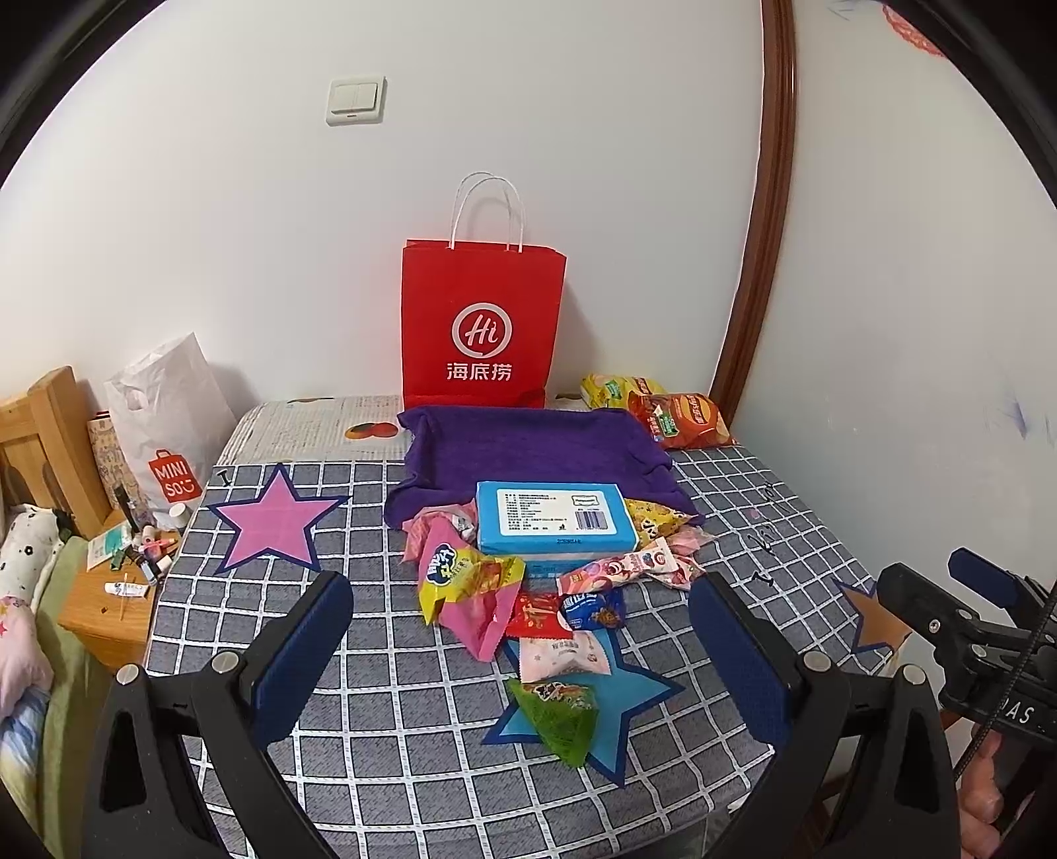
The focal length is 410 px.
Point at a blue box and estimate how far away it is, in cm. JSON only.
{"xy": [555, 526], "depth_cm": 38.9}
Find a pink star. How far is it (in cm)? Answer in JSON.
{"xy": [273, 523], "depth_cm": 40.9}
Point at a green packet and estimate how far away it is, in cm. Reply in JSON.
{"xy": [563, 711], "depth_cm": 24.2}
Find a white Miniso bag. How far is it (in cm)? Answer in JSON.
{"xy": [178, 407], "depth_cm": 44.9}
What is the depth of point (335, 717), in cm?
24.5
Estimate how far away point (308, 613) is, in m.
0.081
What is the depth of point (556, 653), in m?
0.311
